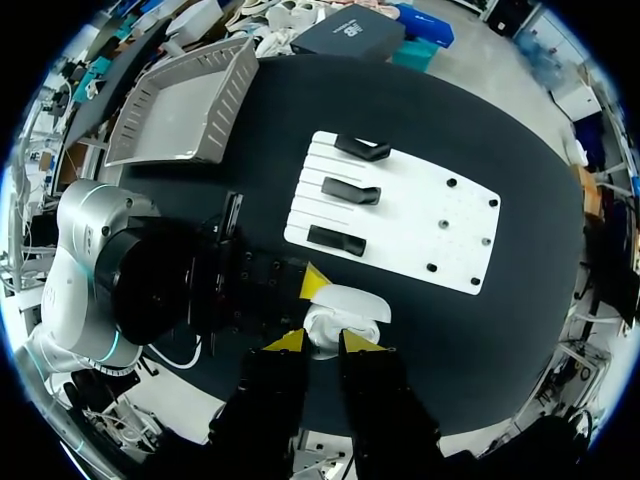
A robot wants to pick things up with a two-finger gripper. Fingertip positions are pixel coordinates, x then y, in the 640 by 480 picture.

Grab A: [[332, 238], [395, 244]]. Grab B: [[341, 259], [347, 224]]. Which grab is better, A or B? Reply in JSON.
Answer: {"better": "B", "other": "finger_hits_object"}

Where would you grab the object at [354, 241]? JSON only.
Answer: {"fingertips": [[332, 255], [341, 223]]}

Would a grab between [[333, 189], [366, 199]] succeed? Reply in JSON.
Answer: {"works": false, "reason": "too_narrow"}

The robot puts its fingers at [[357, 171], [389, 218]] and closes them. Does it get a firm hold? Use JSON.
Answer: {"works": true}

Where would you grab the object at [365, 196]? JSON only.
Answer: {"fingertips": [[346, 210], [354, 178]]}

